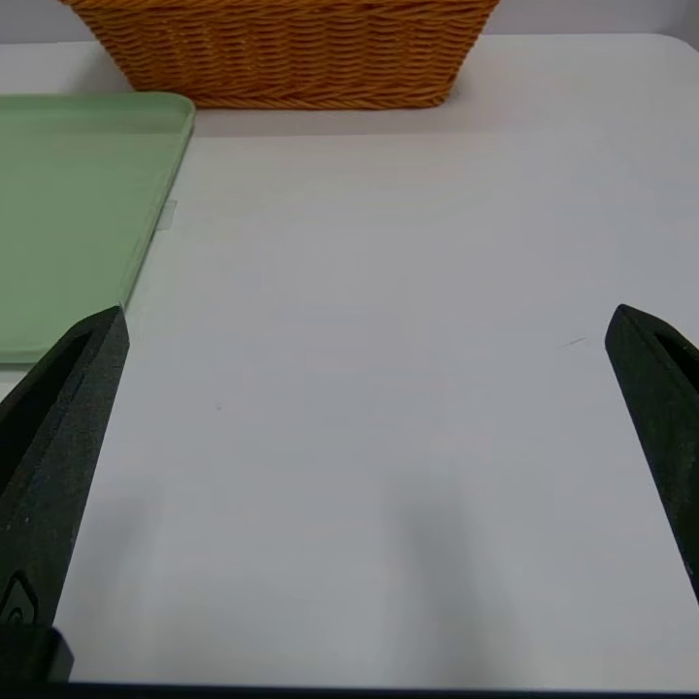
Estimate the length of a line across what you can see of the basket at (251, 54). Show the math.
True size ≈ 23.6 cm
Edge pixels: (110, 54), (466, 54)
Size in the image = 466 − 110 = 356 px
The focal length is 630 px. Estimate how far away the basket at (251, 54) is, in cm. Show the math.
Distance = focal length × true size ÷ size in the image = 630 × 23.6 ÷ 356 = 41.8 cm
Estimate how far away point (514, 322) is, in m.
0.28
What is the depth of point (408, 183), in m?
0.37
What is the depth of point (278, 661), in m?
0.18
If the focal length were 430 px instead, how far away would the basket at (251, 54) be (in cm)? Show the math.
Distance = focal length × true size ÷ size in the image = 430 × 23.6 ÷ 356 = 28.5 cm
